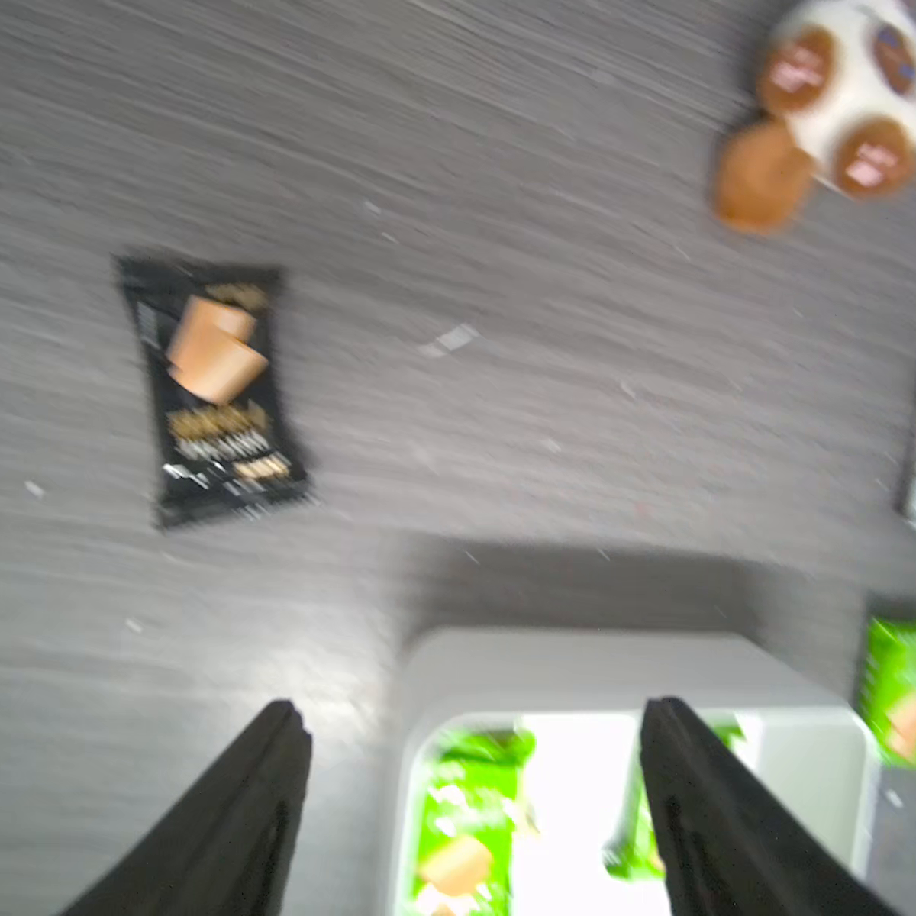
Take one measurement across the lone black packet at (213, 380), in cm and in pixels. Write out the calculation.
Real size ≈ 8.9 cm
Endpoints: (198, 262), (231, 514)
Size in pixels = sqrt((231 - 198)^2 + (514 - 262)^2) = 254 px
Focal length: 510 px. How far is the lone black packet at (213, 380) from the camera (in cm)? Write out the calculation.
Distance = focal length * real size / size in pixels = 510 * 8.9 / 254 = 17.9 cm
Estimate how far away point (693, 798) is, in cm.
8.0
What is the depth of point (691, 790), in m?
0.080
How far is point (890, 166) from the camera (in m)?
0.205
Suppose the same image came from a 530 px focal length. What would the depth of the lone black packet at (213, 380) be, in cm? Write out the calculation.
Distance = focal length * real size / size in pixels = 530 * 8.9 / 254 = 18.6 cm
